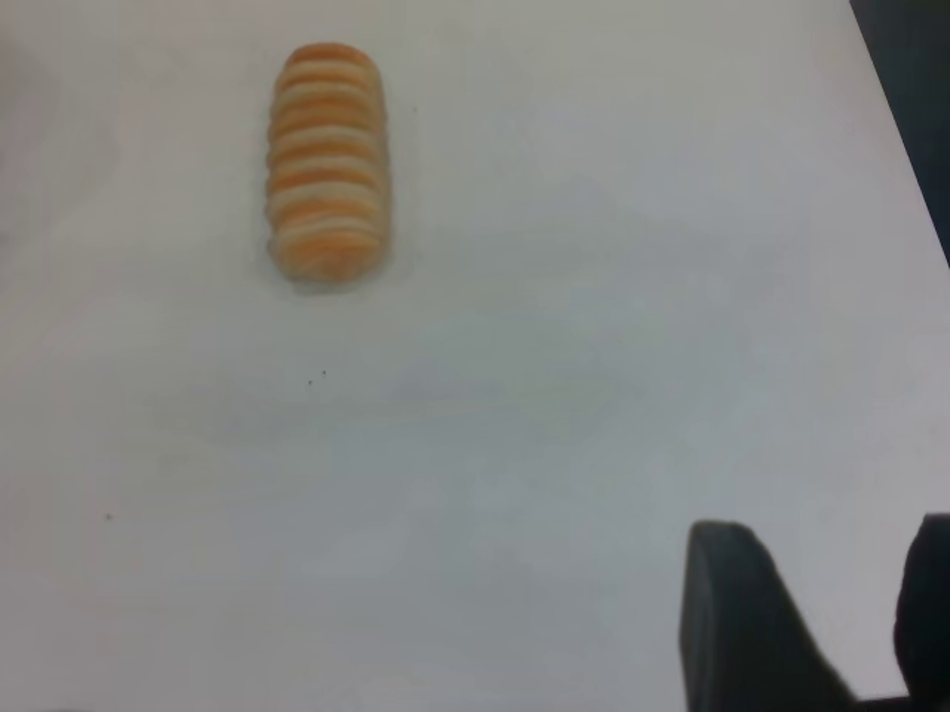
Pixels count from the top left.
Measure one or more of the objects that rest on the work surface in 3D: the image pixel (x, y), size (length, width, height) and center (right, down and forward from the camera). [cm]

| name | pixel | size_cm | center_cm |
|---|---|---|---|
| brown bread roll | [328, 189] | [13.3, 6.1, 4.6] | [-7.8, -10.1, 49.2] |

